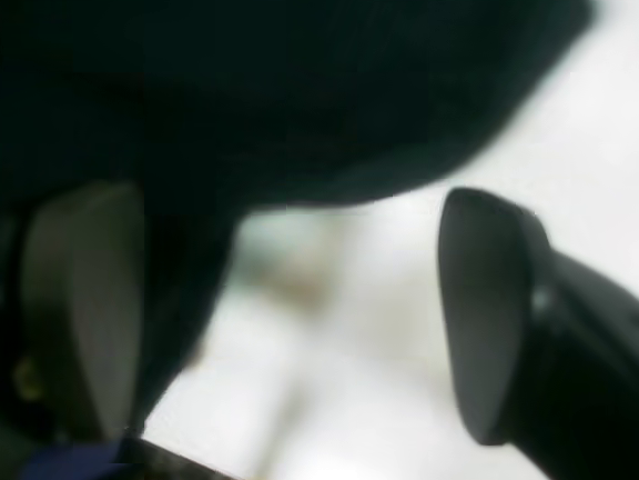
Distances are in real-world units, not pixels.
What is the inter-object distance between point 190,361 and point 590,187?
142mm

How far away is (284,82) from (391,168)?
0.139ft

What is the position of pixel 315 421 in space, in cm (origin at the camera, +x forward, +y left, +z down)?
(20.5, 0.2, 6.2)

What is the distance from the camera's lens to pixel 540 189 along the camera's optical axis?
0.618 ft

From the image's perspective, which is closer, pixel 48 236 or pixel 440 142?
pixel 48 236

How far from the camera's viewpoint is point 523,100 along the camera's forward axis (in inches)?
7.38

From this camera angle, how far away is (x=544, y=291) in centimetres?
7.8

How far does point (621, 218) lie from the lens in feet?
0.600

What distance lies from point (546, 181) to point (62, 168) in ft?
0.481

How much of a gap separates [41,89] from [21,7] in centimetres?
2.5

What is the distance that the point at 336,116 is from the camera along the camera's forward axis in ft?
0.637

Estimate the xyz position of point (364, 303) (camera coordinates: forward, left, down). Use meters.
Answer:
(0.201, -0.015, 0.021)

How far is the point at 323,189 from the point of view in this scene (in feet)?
0.652

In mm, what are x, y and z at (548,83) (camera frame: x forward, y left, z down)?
(186, -68, -46)

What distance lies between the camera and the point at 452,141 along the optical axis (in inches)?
7.55

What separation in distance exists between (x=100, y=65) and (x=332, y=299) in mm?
102

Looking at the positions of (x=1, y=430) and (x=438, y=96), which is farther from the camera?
(x=438, y=96)

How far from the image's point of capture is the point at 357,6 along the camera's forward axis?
187 mm

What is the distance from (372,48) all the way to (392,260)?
66 millimetres

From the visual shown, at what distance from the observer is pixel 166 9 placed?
0.172 m

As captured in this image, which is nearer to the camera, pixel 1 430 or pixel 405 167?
pixel 1 430
